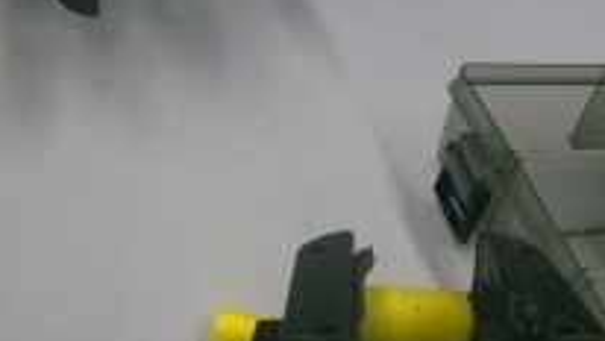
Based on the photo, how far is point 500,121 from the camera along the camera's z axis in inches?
9.77

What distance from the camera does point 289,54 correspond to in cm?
30.5

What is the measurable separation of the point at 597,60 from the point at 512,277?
28.5 cm

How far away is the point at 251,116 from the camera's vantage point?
0.884 feet

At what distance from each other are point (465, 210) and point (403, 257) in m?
0.027

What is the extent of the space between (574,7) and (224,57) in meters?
0.213

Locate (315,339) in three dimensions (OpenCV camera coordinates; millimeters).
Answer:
(2, 20, 74)

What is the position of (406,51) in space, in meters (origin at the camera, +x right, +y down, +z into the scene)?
(0.052, -0.058, 0.319)

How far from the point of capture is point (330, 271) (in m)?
0.091

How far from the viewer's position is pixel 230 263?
0.690 feet

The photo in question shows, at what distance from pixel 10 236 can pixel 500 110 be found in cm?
17.9

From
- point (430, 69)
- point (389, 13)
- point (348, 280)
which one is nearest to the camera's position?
point (348, 280)

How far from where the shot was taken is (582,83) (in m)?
0.246

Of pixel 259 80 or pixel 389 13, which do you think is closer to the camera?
pixel 259 80

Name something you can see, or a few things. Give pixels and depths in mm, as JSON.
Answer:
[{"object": "yellow foam earplug", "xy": [421, 321], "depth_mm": 97}]

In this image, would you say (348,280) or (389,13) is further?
(389,13)

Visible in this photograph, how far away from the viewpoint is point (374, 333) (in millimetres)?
96

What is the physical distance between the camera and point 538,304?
0.261 feet
